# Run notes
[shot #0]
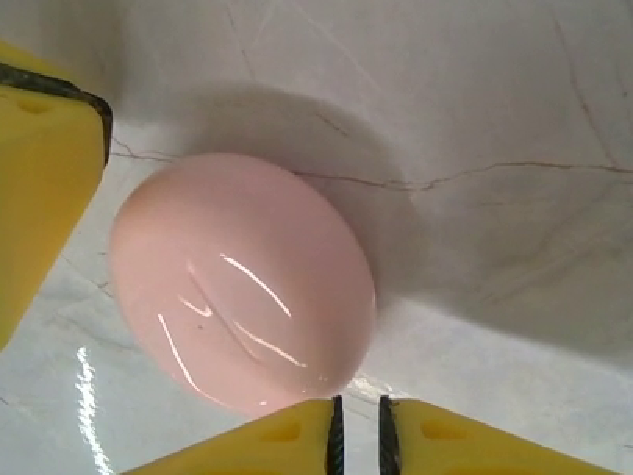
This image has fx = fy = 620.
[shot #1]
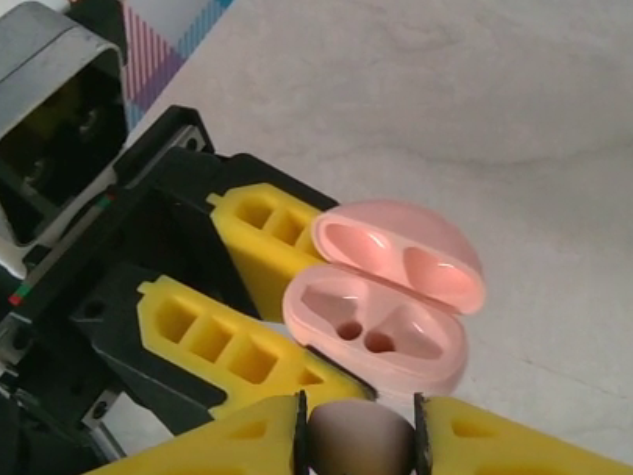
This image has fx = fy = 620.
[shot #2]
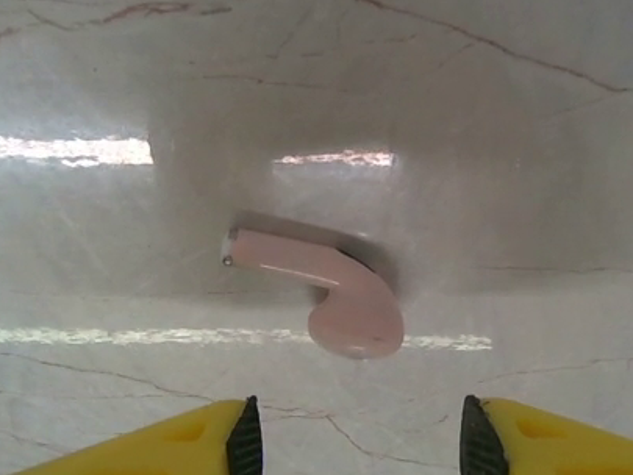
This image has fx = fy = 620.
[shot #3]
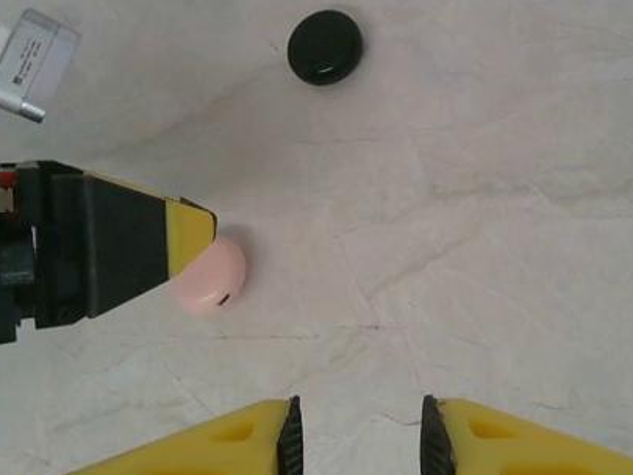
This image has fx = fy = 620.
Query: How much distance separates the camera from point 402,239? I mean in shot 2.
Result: It's about 9.9 cm away.
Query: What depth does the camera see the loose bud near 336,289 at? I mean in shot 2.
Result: Roughly 10.1 cm.
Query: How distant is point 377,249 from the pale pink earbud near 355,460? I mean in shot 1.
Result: They're about 7.8 cm apart.
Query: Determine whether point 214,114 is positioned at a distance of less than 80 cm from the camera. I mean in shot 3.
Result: yes
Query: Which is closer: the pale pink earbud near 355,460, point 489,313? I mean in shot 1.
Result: The pale pink earbud near 355,460, by the look of it.
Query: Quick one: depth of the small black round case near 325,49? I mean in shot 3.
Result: Approximately 37.4 cm.
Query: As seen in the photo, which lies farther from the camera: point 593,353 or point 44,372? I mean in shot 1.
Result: It's point 593,353.
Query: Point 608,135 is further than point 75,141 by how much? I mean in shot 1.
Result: by 29.2 cm
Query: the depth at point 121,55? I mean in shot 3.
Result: It's roughly 46.6 cm from the lens.
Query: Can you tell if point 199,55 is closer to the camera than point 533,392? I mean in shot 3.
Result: no
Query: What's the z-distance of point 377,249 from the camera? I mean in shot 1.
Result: Somewhere near 15.8 cm.
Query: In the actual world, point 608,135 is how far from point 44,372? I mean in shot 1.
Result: They're about 40.6 cm apart.
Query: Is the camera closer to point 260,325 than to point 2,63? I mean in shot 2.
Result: no
